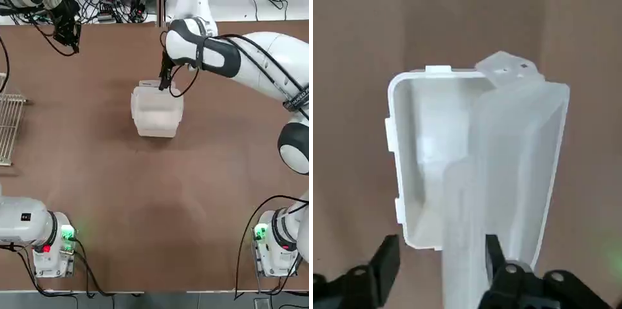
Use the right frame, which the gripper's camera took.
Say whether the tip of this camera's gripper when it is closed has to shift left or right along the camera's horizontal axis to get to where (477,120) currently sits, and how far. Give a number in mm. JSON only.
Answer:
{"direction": "right", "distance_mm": 24}

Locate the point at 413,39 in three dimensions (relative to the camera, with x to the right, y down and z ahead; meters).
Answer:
(-0.069, -0.145, 0.310)

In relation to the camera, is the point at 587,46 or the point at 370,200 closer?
the point at 587,46

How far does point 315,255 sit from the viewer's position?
0.426 metres

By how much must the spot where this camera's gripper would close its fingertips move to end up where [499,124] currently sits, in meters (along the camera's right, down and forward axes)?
(0.048, -0.087, 0.109)

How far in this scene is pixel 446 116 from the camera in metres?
0.345

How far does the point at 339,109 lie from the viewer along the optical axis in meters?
0.332

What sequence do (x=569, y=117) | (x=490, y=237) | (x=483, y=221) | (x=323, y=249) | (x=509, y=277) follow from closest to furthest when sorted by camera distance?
(x=509, y=277), (x=490, y=237), (x=483, y=221), (x=569, y=117), (x=323, y=249)

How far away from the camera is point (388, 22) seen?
0.979 feet

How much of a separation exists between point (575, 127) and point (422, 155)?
0.239m

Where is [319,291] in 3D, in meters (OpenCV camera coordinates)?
(-0.059, 0.055, 0.096)

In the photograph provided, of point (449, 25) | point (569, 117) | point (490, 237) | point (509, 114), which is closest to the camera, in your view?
point (490, 237)

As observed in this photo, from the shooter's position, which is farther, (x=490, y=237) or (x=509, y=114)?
(x=509, y=114)

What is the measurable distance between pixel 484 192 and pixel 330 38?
0.859ft

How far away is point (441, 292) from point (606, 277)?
0.367 m

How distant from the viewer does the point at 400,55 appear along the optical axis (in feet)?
1.036

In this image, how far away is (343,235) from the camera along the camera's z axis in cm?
41.7

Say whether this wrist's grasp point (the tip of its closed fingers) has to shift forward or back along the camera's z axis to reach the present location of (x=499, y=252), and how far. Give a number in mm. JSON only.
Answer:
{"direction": "back", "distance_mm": 33}

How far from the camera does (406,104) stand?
301 millimetres

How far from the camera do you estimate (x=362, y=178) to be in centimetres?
38.0

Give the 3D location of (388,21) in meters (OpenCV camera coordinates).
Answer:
(-0.096, -0.162, 0.298)

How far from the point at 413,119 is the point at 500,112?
13.3cm

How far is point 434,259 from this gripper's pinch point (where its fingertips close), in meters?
0.349

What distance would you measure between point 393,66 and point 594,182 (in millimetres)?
380

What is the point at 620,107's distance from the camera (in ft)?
1.284

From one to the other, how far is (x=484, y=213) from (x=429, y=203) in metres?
0.130

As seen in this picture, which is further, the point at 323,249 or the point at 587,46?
the point at 323,249
